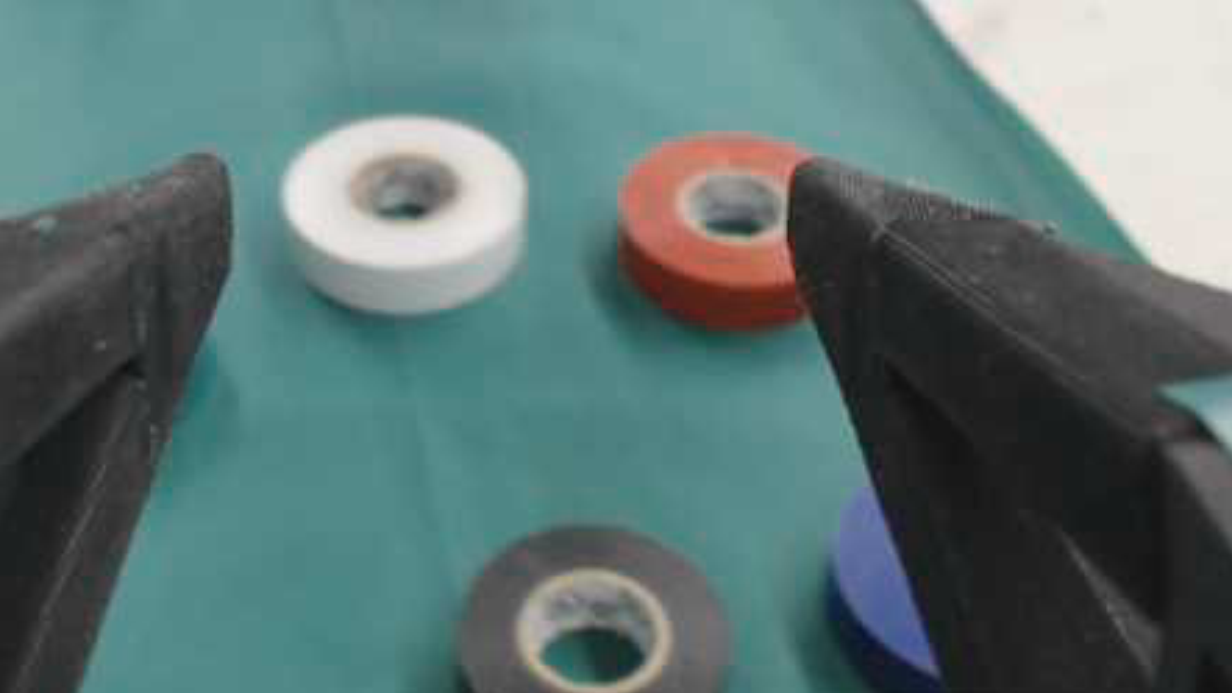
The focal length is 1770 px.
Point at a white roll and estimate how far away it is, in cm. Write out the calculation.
Location: (407, 207)
Edges: (285, 215), (524, 215)
Size in the image = 524 - 285 = 239 px
Physical size: about 7.5 cm
Distance from the camera = focal length * physical size / size in the image = 1770 * 7.5 / 239 = 55.5 cm
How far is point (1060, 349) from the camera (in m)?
0.109
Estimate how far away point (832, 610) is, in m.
0.455
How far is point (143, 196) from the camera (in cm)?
14.3
